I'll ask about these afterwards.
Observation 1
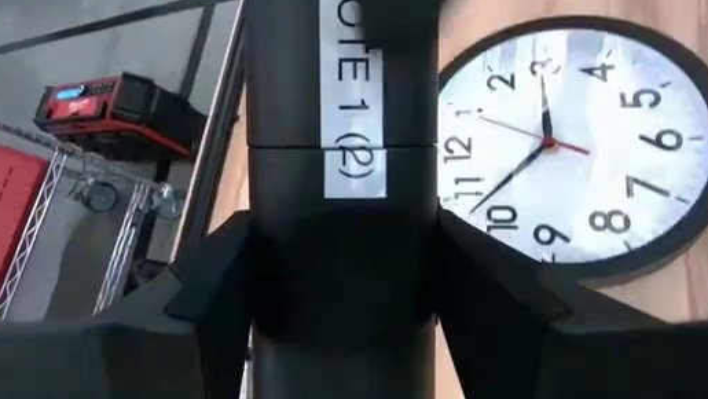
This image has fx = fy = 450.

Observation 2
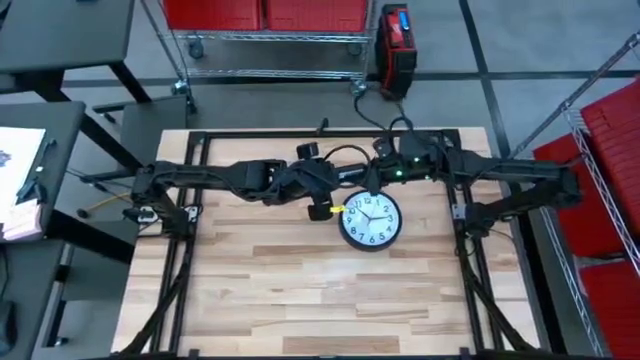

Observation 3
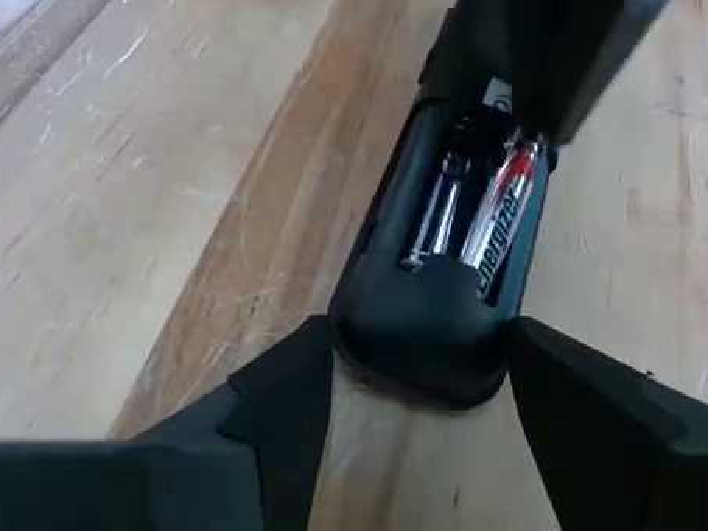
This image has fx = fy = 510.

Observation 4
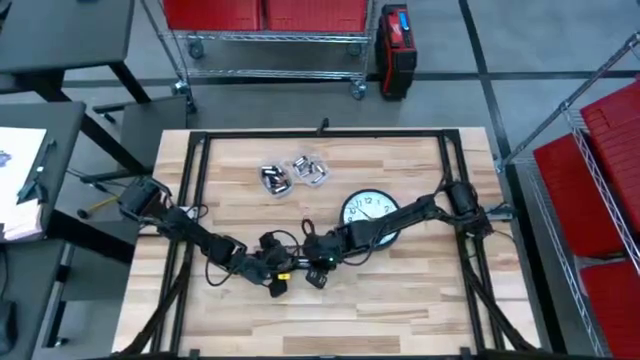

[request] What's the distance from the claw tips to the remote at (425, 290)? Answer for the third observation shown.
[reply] Distance from the fingertips to the remote at (425, 290): 0.5 inches.
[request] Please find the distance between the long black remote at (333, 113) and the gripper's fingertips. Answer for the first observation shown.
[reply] The long black remote at (333, 113) is located 1.5 inches from the end effector's fingertips.
